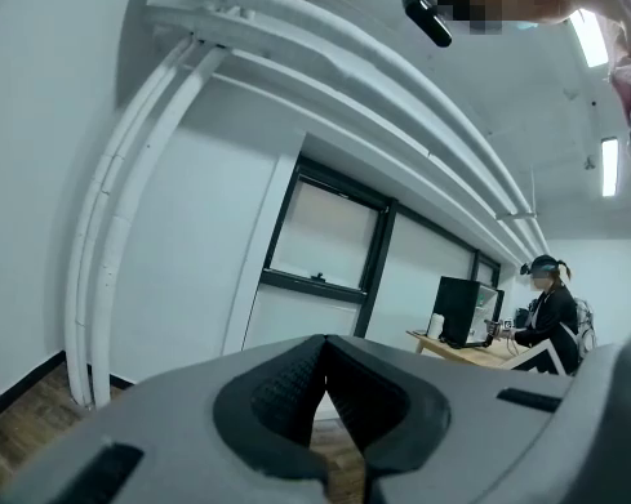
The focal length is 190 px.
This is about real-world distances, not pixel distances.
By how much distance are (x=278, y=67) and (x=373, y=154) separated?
818mm

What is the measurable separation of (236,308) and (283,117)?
1.096 metres

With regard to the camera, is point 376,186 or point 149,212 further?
point 376,186

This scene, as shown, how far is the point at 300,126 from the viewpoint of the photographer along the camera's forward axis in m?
1.025

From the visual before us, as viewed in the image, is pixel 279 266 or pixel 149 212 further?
pixel 279 266

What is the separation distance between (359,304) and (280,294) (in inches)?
26.05

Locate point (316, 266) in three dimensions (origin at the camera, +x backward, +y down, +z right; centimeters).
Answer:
(-146.1, 10.7, 0.9)

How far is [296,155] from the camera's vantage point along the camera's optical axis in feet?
3.371

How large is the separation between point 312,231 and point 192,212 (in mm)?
818

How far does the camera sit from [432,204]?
4.751 feet

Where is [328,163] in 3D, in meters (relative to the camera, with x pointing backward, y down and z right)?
(-1.348, -0.656, 0.092)

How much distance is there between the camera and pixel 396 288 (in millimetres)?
1694

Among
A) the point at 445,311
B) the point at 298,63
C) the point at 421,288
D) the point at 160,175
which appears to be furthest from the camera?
the point at 421,288

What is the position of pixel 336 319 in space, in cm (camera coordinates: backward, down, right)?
(-150.8, 53.4, 16.1)

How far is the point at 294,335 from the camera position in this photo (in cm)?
139.6

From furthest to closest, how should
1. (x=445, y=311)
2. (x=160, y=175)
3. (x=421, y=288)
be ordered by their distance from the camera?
(x=421, y=288) → (x=445, y=311) → (x=160, y=175)

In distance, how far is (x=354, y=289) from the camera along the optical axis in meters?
1.547

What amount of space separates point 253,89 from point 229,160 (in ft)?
1.610

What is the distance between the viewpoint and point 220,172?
896 mm

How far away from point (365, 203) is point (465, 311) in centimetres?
112.6

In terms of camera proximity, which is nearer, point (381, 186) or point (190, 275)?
point (190, 275)

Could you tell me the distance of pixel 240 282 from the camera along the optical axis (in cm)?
95.8

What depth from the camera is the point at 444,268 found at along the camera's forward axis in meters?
1.960
